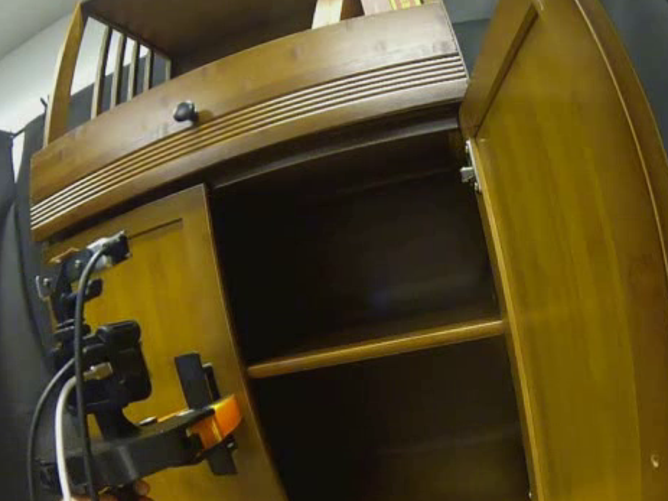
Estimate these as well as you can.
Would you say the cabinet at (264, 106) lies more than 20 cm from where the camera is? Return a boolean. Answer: true
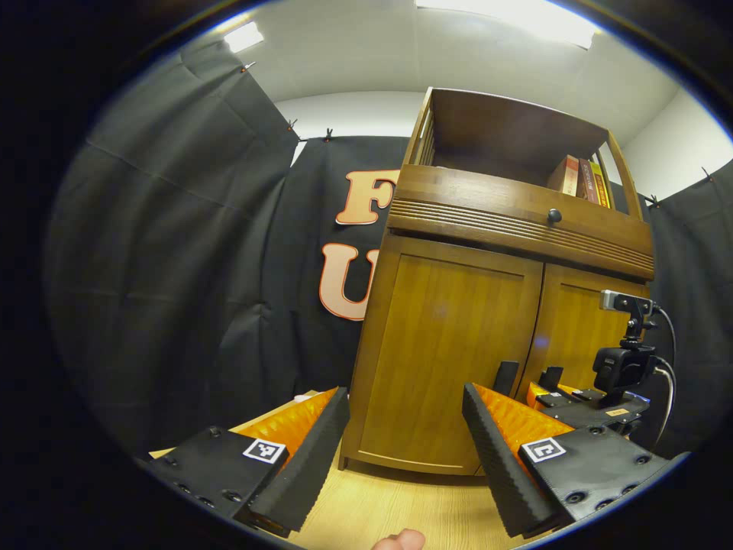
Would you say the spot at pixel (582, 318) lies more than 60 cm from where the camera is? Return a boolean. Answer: false
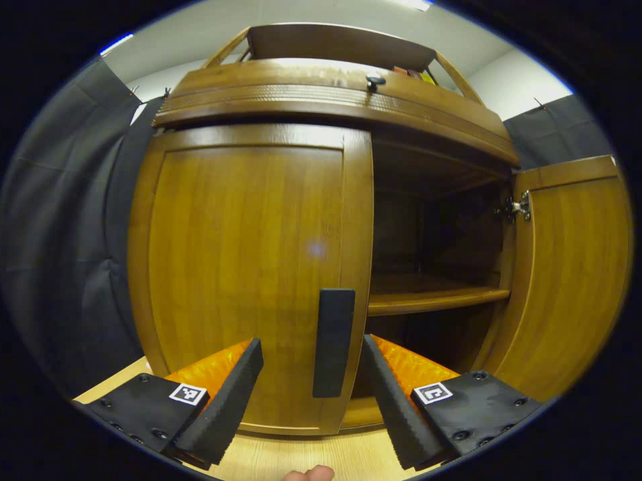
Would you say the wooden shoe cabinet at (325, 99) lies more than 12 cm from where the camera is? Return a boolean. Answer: true
